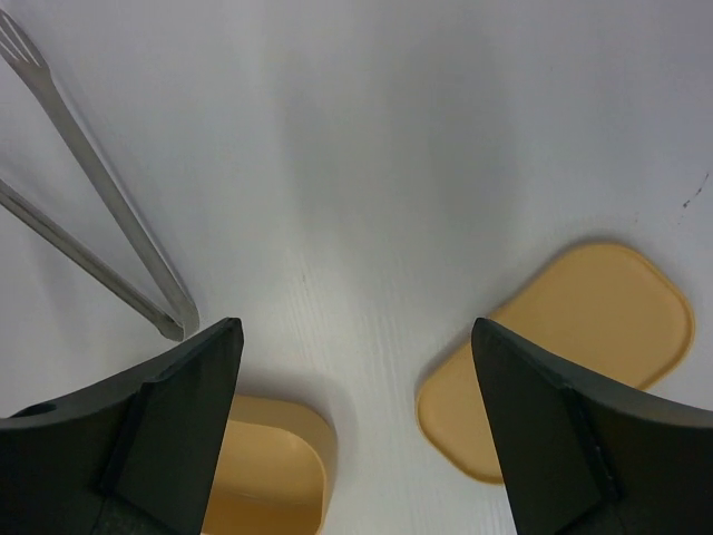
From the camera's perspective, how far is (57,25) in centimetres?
30.8

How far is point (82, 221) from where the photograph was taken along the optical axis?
337mm

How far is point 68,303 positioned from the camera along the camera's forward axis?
13.98 inches

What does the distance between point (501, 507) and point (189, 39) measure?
1.324 ft

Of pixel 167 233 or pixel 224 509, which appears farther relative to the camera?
pixel 224 509

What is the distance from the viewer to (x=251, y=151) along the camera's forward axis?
0.990 ft

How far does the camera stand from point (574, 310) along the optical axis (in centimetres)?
28.1

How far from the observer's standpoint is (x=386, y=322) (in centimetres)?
31.0

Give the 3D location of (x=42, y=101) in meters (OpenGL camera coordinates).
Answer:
(-0.238, 0.127, -0.322)

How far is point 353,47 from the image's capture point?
0.907 ft

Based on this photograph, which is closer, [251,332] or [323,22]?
[323,22]

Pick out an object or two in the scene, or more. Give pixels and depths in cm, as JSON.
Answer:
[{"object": "box", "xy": [267, 461], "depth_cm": 35.1}]

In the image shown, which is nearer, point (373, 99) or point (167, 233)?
point (373, 99)

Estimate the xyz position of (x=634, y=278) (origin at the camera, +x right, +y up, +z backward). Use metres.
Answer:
(0.171, -0.004, -0.270)

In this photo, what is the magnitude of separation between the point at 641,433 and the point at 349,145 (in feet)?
0.842

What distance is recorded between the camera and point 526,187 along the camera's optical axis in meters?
0.275

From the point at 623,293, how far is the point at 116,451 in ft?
0.945

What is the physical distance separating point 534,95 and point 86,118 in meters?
0.313
